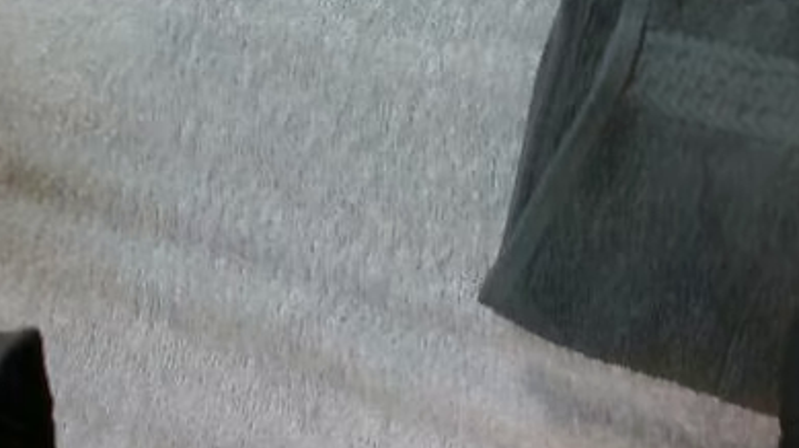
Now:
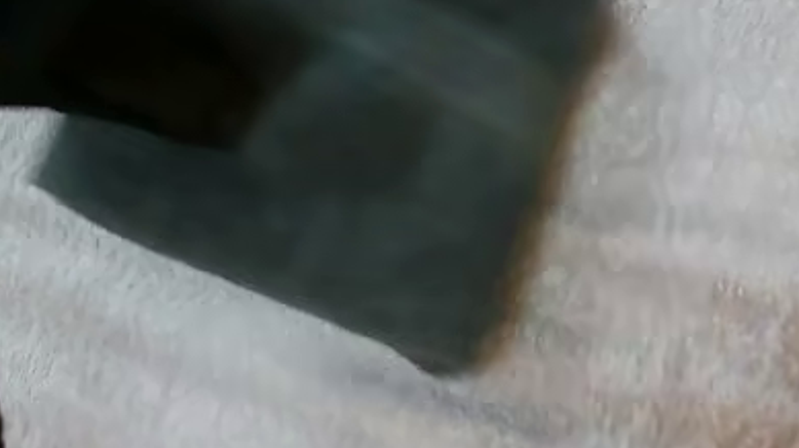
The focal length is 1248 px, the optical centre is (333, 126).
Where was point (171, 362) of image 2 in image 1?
[390, 399]
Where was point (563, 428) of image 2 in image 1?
out of view
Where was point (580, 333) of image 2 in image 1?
out of view
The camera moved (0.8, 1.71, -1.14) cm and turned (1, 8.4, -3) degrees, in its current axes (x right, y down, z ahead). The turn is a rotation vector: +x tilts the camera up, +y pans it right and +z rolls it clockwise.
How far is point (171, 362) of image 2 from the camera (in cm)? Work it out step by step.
In image 1: (390, 399)
Lens distortion: small
Corrected for the turn = (390, 399) rotated by (-1, -8.4, 3) degrees = (191, 421)
Shift in y = 421 - 362 = 59 px
Pixels from centre = 421 - 126 = 295 px
Depth = (focal length * move down - pixels from centre * move ahead) / shift = (1248 * 1.71 - 295 * (-1.14)) / 59 = (2134.08 - (-336.3)) / 59 = 2470.38 / 59 = 41.9 cm
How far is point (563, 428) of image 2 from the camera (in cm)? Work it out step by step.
In image 1: out of view, so can't triangulate
Depth ~ 37.2 cm
